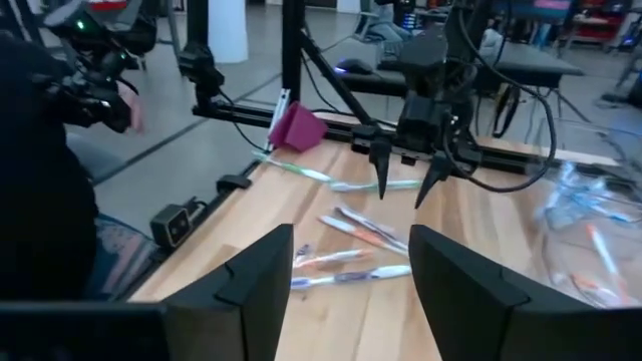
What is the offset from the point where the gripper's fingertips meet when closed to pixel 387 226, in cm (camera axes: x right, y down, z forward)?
(9.8, 5.4, 42.1)

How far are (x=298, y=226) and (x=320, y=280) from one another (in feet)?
0.367

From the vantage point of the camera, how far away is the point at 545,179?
2.193ft

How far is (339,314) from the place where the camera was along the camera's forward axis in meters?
0.387

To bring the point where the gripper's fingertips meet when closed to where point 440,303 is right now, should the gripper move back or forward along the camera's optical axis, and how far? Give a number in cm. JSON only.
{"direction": "back", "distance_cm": 2.5}

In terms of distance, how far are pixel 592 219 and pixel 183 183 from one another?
6.481 ft

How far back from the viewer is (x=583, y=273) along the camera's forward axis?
18.38 inches

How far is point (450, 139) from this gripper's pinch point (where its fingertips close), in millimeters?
381

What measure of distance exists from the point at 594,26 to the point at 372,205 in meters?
6.108

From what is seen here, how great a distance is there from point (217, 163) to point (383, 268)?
1.977 metres

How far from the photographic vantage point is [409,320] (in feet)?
1.269

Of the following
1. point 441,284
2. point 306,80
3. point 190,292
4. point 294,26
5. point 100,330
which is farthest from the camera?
point 306,80

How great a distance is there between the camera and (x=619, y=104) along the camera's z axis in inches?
157.51

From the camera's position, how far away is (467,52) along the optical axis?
1.653ft

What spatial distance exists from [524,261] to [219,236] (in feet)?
1.494

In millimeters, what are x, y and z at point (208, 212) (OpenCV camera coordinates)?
(-184, 49, 531)

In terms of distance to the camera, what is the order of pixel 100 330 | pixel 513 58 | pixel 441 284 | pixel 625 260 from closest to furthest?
pixel 100 330
pixel 441 284
pixel 625 260
pixel 513 58

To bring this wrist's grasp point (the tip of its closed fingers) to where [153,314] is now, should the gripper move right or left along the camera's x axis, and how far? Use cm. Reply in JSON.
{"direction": "left", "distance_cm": 2.9}

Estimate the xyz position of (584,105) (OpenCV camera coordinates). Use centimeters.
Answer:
(323.2, -93.4, 396.6)

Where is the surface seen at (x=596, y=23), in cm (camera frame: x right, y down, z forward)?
(397.2, -228.5, 467.2)

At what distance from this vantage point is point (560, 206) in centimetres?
54.7

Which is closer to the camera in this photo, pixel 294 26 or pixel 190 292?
pixel 190 292

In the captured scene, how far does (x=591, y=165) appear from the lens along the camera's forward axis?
2.286 feet

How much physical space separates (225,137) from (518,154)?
221.2 centimetres

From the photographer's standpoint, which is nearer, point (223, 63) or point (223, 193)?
point (223, 193)

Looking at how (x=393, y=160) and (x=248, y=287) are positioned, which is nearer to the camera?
(x=248, y=287)

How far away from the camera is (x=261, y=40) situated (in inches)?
206.61
